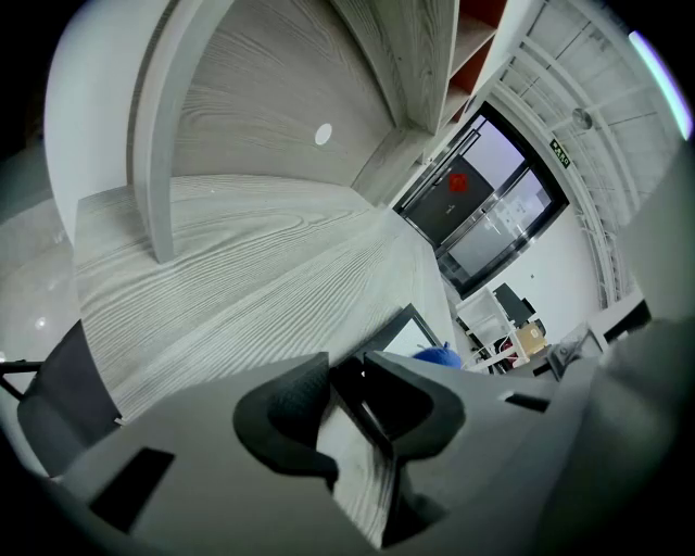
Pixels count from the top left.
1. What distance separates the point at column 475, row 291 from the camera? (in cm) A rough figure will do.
222 cm
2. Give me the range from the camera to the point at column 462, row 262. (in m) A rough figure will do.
2.28 m
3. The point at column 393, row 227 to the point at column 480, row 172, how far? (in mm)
2438 mm
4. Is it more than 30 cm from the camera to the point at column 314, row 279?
No
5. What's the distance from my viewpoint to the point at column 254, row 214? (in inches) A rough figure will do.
7 in
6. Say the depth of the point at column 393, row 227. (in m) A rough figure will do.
0.53 m
